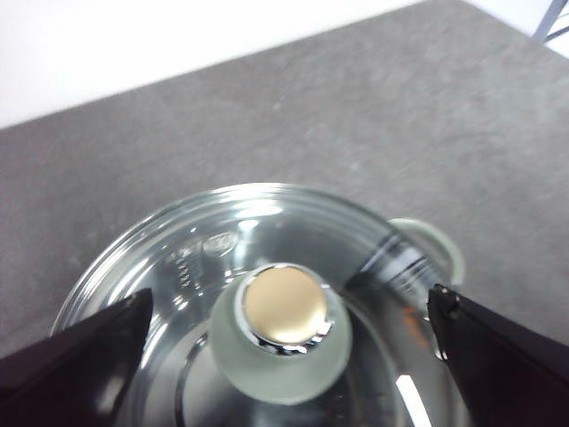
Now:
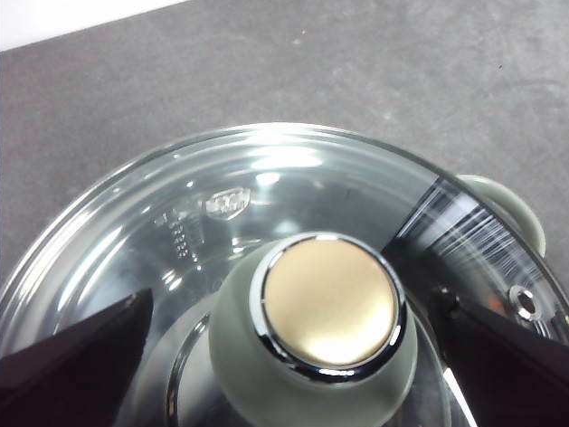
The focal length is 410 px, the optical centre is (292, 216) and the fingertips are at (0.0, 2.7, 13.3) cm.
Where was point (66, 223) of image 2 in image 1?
[106, 259]
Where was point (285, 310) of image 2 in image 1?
[258, 313]
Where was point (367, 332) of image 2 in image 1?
[309, 325]
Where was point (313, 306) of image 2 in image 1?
[275, 310]
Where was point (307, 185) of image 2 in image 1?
[279, 229]
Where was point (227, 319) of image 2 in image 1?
[221, 322]
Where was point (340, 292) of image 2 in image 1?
[292, 301]
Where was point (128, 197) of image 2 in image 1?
[148, 240]
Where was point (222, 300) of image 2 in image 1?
[217, 310]
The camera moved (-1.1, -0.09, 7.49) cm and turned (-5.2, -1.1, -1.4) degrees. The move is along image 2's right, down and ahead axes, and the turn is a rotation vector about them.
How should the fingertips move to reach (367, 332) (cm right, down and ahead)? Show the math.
Same point in image 1: (309, 325)
Lens distortion: small
Without the rotation = (309, 325) rotated by (5.2, 1.1, 1.4) degrees = (314, 287)
Shift in x = 314 - 367 = -53 px
Pixels from centre = 314 - 292 = 22 px
Depth = (focal length * move right - pixels from centre * move ahead) / shift = (410 * (-1.1) - 22 * 7.49) / (-53) = (-451 - 164.78) / (-53) = -615.78 / (-53) = 11.6 cm
Right of the camera = (x - centre x) * depth / focal length = (367 - 292) * 11.6 / 410 = 2.1 cm
Down from the camera = (y - centre y) * depth / focal length = (332 - 216) * 11.6 / 410 = 3.3 cm
From the fingertips = (right, down, depth) - fingertips = (2.1, 3.3, 11.6) - (0.0, 2.7, 13.3) = (2.1, 0.6, -1.7) cm
Would the fingertips close on that exact spot? maybe
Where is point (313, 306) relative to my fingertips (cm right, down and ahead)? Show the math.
Same point in image 1: (275, 310)
Lens distortion: small
Without the rotation = (275, 310) rotated by (5.2, 1.1, 1.4) degrees = (281, 271)
Shift in y = 271 - 306 = -35 px
Pixels from centre = 271 - 216 = 55 px
Depth = (focal length * move down - pixels from centre * move ahead) / shift = (410 * (-0.09) - 55 * 7.49) / (-35) = (-36.9 - 411.95) / (-35) = -448.85 / (-35) = 12.8 cm
Right of the camera = (x - centre x) * depth / focal length = (313 - 292) * 12.8 / 410 = 0.7 cm
Down from the camera = (y - centre y) * depth / focal length = (306 - 216) * 12.8 / 410 = 2.8 cm
From the fingertips = (right, down, depth) - fingertips = (0.7, 2.8, 12.8) - (0.0, 2.7, 13.3) = (0.7, 0.1, -0.5) cm
Would the fingertips close on that exact spot? yes
